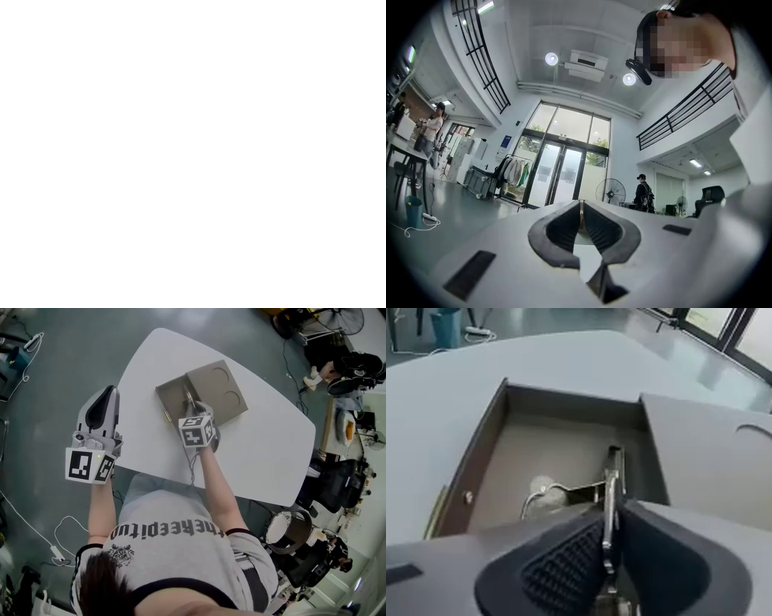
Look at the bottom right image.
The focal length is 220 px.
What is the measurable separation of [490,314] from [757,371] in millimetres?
3187

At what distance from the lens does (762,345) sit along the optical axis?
174.1 centimetres

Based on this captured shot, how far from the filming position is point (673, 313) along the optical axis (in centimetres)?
232.0

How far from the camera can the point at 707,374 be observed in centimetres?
180.5

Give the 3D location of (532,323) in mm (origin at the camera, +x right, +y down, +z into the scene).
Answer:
(-514, -1353, 1908)

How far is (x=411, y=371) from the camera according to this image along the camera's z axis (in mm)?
270

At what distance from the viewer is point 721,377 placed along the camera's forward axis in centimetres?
181.6

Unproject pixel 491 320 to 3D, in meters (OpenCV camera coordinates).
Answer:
(-0.931, -1.340, 1.846)

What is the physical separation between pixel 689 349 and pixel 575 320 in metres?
1.384

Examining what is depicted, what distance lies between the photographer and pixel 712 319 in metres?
2.018

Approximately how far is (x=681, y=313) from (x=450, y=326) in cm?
276.8

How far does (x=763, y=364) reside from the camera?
6.074 ft

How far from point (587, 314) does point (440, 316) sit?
1.697 m

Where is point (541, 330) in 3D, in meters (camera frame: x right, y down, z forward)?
(-0.397, -1.220, 1.840)

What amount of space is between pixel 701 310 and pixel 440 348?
9.659 ft

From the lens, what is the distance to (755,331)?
1723 millimetres

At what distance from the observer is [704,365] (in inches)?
74.95
